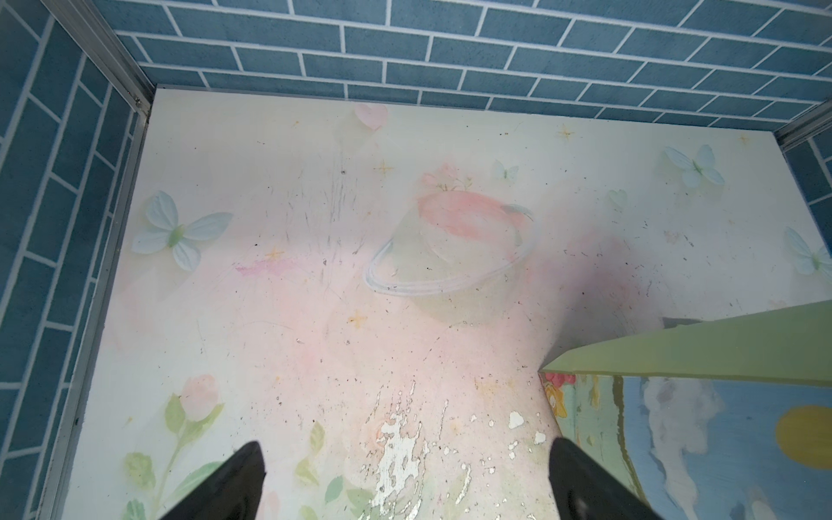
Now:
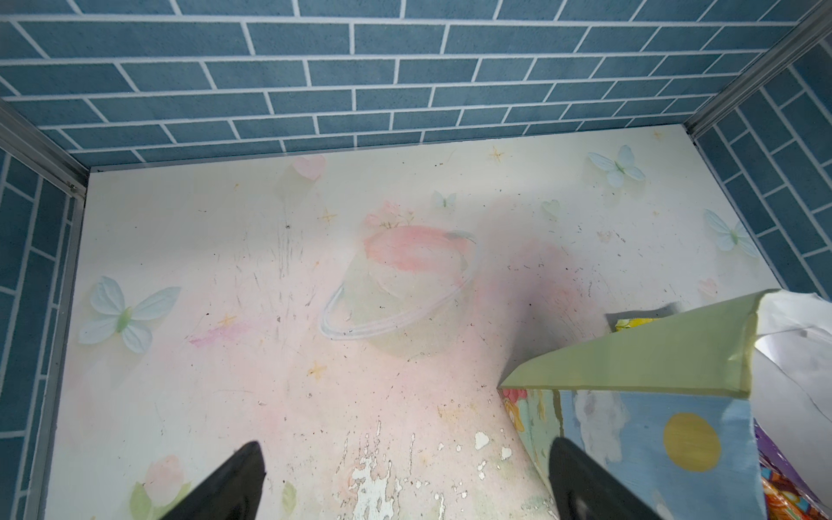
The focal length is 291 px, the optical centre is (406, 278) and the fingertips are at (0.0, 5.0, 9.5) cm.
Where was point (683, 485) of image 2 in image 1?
[800, 484]
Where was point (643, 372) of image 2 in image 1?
[747, 362]
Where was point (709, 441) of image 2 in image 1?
out of view
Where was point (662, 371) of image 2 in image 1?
[777, 361]
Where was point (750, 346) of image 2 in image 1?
out of view
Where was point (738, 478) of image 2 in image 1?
out of view
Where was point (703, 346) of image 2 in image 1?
out of view
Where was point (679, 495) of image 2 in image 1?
[791, 493]
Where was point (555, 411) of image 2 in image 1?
[614, 397]
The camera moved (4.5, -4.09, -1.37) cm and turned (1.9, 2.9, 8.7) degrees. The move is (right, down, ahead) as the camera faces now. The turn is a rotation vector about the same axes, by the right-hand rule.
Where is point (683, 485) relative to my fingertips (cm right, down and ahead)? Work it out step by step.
In image 1: (800, 484)
Lens distortion: small
Without the rotation = (800, 484) rotated by (-1.9, -2.9, -8.7) degrees = (793, 426)
Disparity in x = 793 - 683 = 110 px
Pixels from centre = 793 - 406 = 387 px
Depth = (focal length · move right - pixels from centre · move ahead) / disparity = (291 · 4.5 - 387 · (-1.37)) / 110 = (1309.5 - (-530.19)) / 110 = 1839.69 / 110 = 16.7 cm
Right of the camera ≈ 16.1 cm
Down from the camera ≈ 11.1 cm
From the fingertips = (right, down, depth) - fingertips = (16.1, 11.1, 16.7) - (0.0, 5.0, 9.5) = (16.1, 6.1, 7.2) cm
Between the fingers? no
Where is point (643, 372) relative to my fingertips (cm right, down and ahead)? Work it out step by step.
In image 1: (747, 362)
Lens distortion: small
Without the rotation = (747, 362) rotated by (-1.9, -2.9, -8.7) degrees = (725, 318)
Disparity in x = 725 - 643 = 82 px
Pixels from centre = 725 - 406 = 319 px
Depth = (focal length · move right - pixels from centre · move ahead) / disparity = (291 · 4.5 - 319 · (-1.37)) / 82 = (1309.5 - (-437.03)) / 82 = 1746.53 / 82 = 21.3 cm
Right of the camera ≈ 17.4 cm
Down from the camera ≈ 6.4 cm
From the fingertips = (right, down, depth) - fingertips = (17.4, 6.4, 21.3) - (0.0, 5.0, 9.5) = (17.4, 1.4, 11.8) cm
Between the fingers? no
